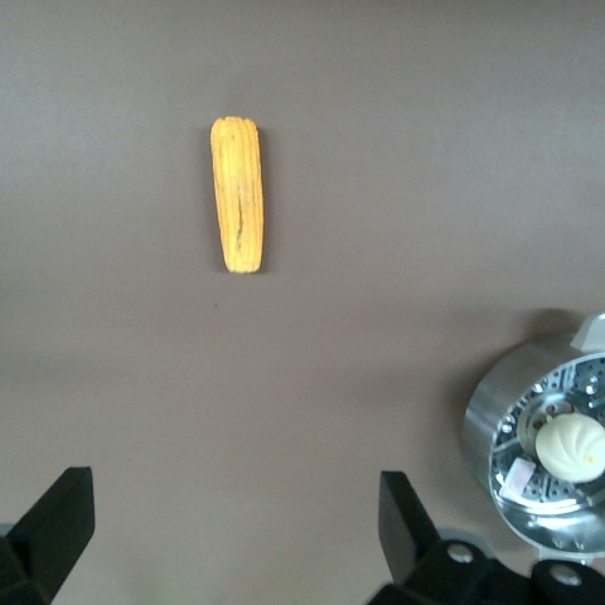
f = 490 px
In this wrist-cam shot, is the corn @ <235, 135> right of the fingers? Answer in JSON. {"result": false}
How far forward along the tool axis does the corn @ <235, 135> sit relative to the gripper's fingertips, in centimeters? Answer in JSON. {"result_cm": 33}
